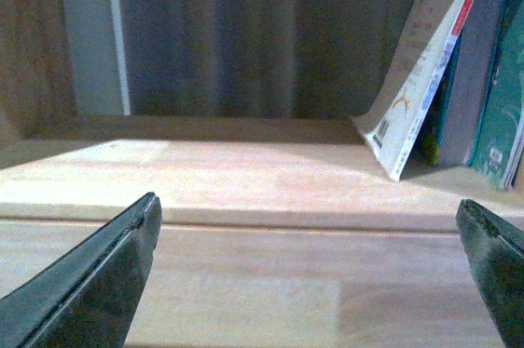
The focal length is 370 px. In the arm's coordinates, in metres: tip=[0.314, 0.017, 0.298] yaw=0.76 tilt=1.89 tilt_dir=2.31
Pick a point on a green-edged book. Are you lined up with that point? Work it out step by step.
Green-edged book: pixel (522, 61)
Where the gripper would land if lowered straight down: below the image
Offset right in the image ≈ 0.215 m
Offset up in the image ≈ 0.234 m
Image right, in the arm's axes = (cos(yaw), sin(yaw)) = (cos(0.76), sin(0.76)) = (0.725, 0.689)
Image up, in the arm's axes = (-sin(yaw), cos(yaw)) = (-0.689, 0.725)
Move = offset right · image right + offset up · image up = 0.215 · (0.725, 0.689) + 0.234 · (-0.689, 0.725) = (-0.005, 0.318) m
New position = tip + move = (0.314, 0.017) + (-0.005, 0.318) = (0.309, 0.335) m
Length of the move = √((-0.005)² + 0.318²) = 0.318 m
Lined up (within 0.02 m)? 0.318 ≥ 0.02, so no
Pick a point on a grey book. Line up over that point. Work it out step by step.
Grey book: pixel (480, 43)
Where the gripper would land if lowered straight down: below the image
Offset right in the image ≈ 0.202 m
Offset up in the image ≈ 0.279 m
Image right, in the arm's axes = (cos(yaw), sin(yaw)) = (cos(0.76), sin(0.76)) = (0.725, 0.689)
Image up, in the arm's axes = (-sin(yaw), cos(yaw)) = (-0.689, 0.725)
Move = offset right · image right + offset up · image up = 0.202 · (0.725, 0.689) + 0.279 · (-0.689, 0.725) = (-0.046, 0.341) m
New position = tip + move = (0.314, 0.017) + (-0.046, 0.341) = (0.268, 0.358) m
Length of the move = √((-0.046)² + 0.341²) = 0.344 m
Already lined up (within 0.02 m)? 0.344 ≥ 0.02, so no
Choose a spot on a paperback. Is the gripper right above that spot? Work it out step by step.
Paperback: pixel (423, 81)
Where the gripper would land if lowered straight down: below the image
Offset right in the image ≈ 0.138 m
Offset up in the image ≈ 0.260 m
Image right, in the arm's axes = (cos(yaw), sin(yaw)) = (cos(0.76), sin(0.76)) = (0.725, 0.689)
Image up, in the arm's axes = (-sin(yaw), cos(yaw)) = (-0.689, 0.725)
Move = offset right · image right + offset up · image up = 0.138 · (0.725, 0.689) + 0.260 · (-0.689, 0.725) = (-0.079, 0.284) m
New position = tip + move = (0.314, 0.017) + (-0.079, 0.284) = (0.235, 0.301) m
Length of the move = √((-0.079)² + 0.284²) = 0.295 m
Lined up (within 0.02 m)? 0.295 ≥ 0.02, so no
